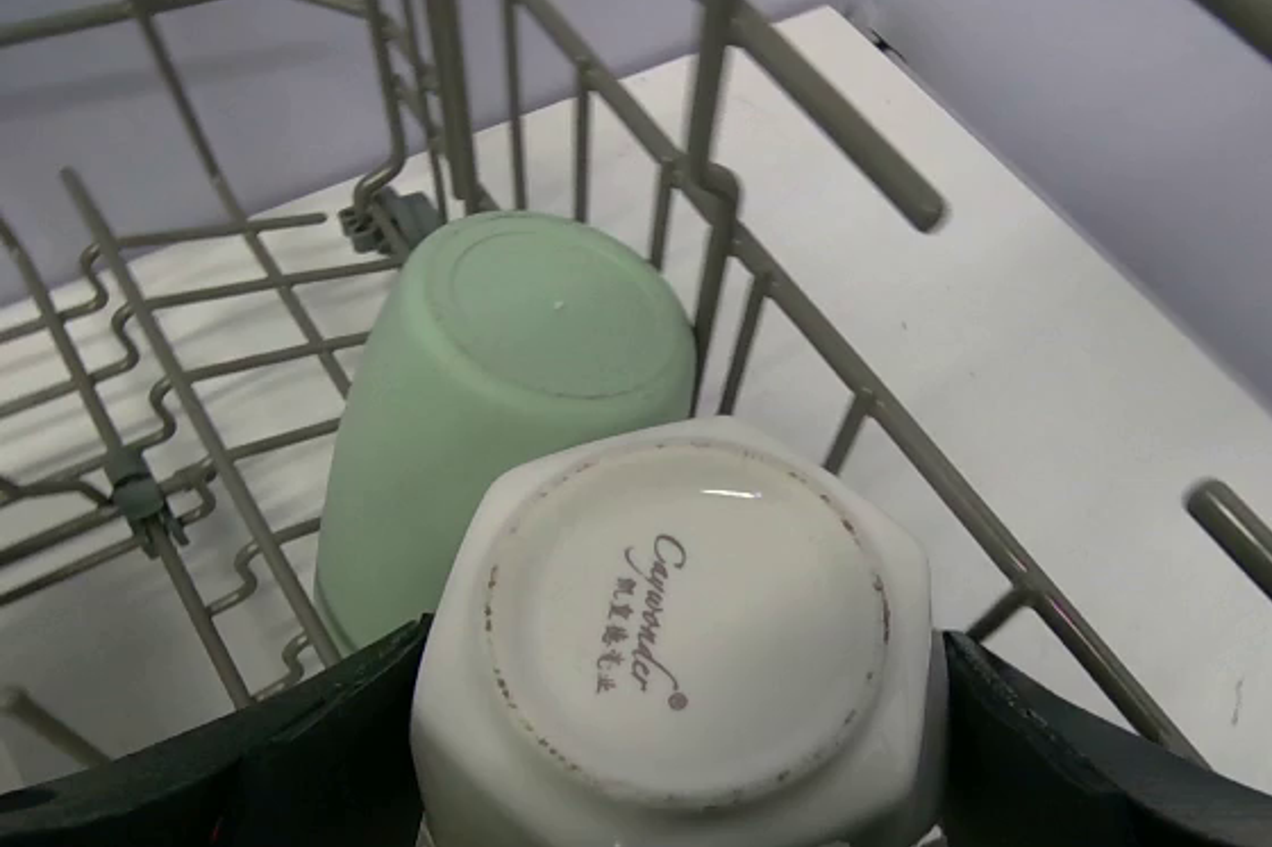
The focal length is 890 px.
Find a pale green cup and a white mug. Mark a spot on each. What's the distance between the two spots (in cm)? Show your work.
Pale green cup: pixel (528, 341), depth ≈ 14.8 cm
White mug: pixel (678, 700), depth ≈ 10.2 cm
Offset in the image plane ≈ 5.8 cm
Depth offset = 14.8 - 10.2 = 4.6 cm
Distance = √(offset in the image plane² + depth offset²) = √(5.8² + 4.6²) = 7.4 cm
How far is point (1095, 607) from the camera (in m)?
0.319
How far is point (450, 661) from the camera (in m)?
0.106
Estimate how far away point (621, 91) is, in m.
0.165
